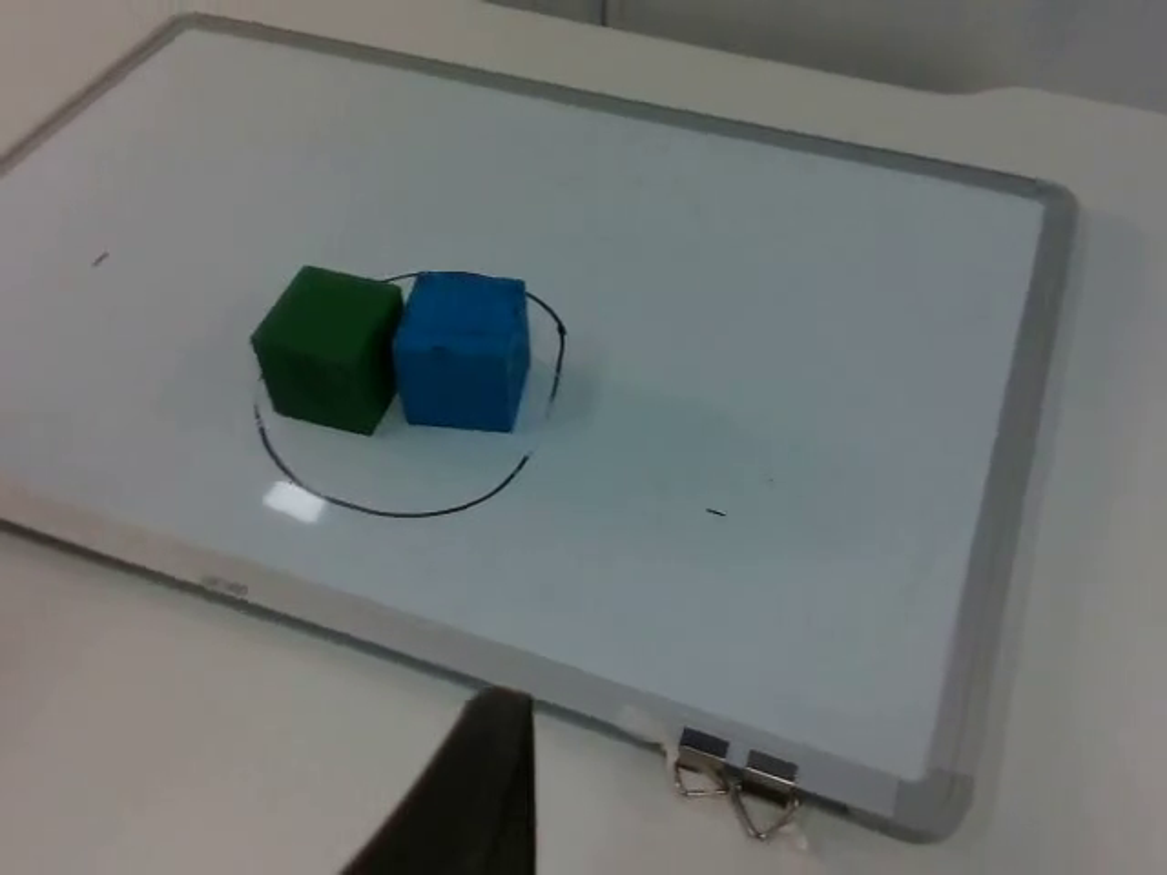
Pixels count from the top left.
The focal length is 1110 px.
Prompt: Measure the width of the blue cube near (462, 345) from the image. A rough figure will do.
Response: My estimate is 0.06 metres.

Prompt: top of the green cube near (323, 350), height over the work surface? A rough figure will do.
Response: Its top is 0.05 metres up.

